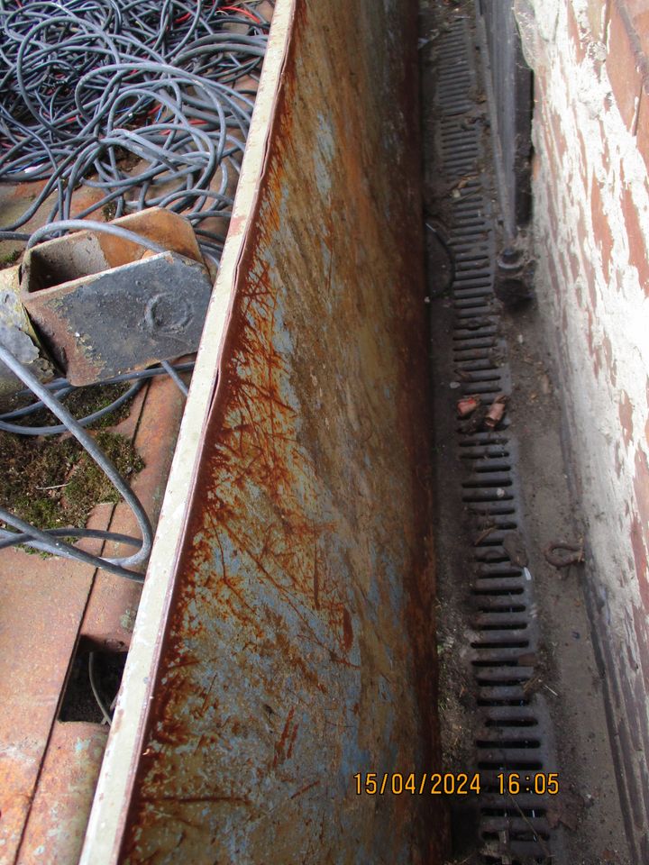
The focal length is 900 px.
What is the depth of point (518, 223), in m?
1.350
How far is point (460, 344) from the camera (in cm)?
143.6
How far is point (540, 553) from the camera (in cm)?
120.1
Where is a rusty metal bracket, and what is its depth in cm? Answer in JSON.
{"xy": [118, 296], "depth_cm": 99.8}
